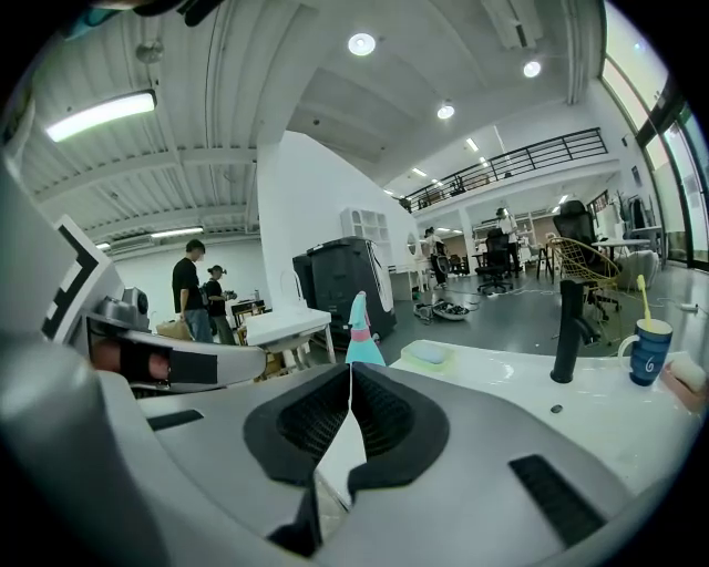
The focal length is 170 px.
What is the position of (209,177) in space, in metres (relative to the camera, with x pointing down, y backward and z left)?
(-1.576, -1.847, 2.186)

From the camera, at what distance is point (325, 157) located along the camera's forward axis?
9.258ft

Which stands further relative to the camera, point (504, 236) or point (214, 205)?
point (214, 205)

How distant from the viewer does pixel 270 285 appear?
1482 millimetres

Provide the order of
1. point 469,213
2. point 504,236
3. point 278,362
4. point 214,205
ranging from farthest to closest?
point 469,213
point 214,205
point 504,236
point 278,362

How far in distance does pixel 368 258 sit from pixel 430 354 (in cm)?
125.1

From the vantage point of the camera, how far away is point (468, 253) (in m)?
4.622

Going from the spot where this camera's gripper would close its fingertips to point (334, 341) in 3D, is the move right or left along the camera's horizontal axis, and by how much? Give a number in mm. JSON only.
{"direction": "left", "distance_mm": 171}

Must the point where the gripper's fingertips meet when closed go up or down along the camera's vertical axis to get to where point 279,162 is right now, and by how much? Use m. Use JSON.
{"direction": "up", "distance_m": 1.356}

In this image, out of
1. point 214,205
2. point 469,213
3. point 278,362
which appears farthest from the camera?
point 469,213

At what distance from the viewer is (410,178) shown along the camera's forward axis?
23.650 ft

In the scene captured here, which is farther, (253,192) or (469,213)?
(469,213)

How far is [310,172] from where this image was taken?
2.570 m

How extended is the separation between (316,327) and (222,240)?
14.743 ft

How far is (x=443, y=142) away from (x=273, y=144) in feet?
19.422

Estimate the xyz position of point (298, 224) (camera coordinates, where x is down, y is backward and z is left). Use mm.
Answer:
(-833, -2341, 802)

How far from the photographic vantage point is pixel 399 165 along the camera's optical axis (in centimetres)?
586.2

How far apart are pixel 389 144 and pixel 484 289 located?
6.393 m

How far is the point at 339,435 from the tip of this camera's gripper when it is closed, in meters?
0.193

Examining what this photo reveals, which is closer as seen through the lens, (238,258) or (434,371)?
(434,371)

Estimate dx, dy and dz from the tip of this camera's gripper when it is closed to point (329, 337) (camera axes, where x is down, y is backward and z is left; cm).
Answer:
(28.7, -86.0, 13.2)

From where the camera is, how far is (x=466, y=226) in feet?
14.906

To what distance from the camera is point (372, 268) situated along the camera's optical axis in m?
1.574

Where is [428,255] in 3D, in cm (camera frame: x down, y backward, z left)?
(-63.4, -396.2, -189.1)

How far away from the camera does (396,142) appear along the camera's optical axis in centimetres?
529.8

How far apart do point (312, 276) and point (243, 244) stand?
12.328ft

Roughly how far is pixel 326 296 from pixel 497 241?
118.89 inches
